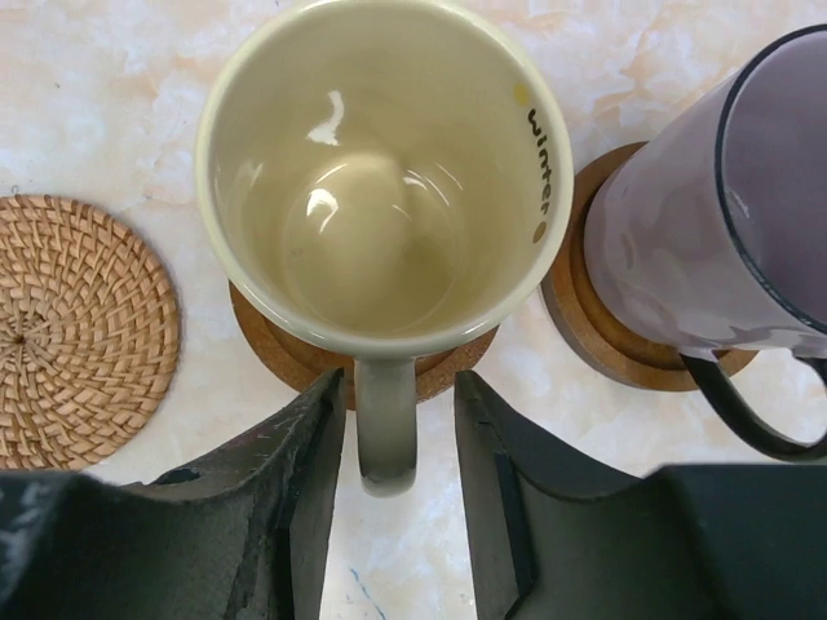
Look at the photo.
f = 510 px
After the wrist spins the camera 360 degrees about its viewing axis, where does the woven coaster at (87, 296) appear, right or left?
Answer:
left
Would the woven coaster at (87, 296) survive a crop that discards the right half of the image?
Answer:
yes
